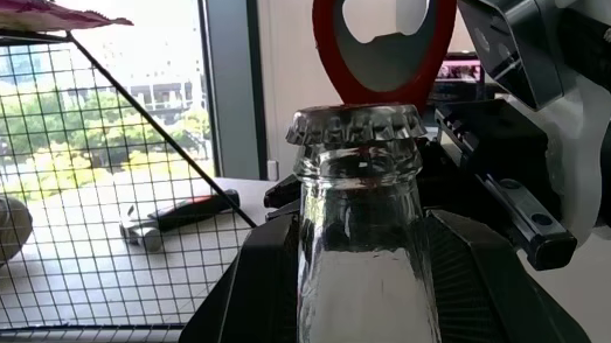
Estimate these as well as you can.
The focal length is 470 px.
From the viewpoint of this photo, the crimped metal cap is 9 centimeters away.
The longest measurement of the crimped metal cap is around 3 centimeters.
